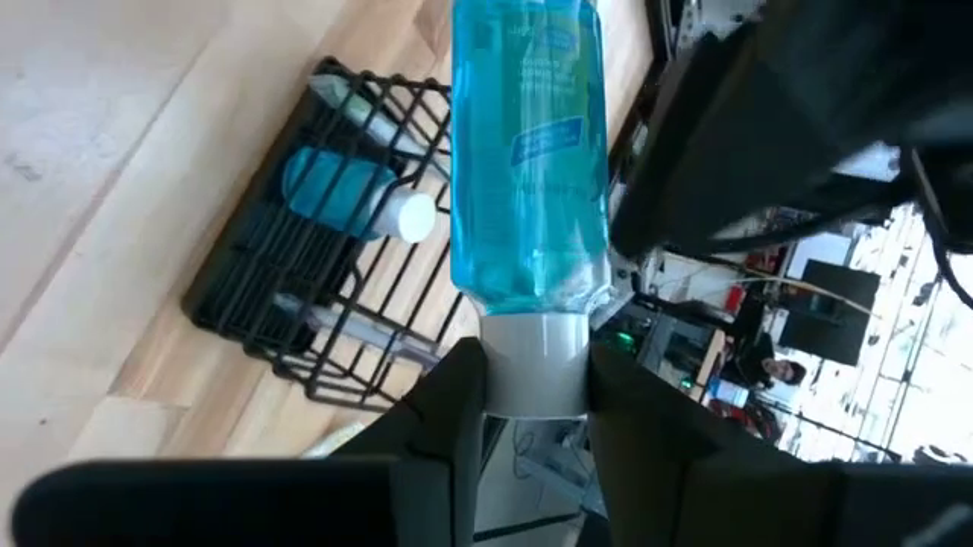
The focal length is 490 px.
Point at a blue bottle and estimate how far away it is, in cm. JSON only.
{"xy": [528, 73], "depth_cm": 9.1}
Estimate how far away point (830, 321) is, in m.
3.10
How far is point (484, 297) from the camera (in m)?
0.09
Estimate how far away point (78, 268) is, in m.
0.20
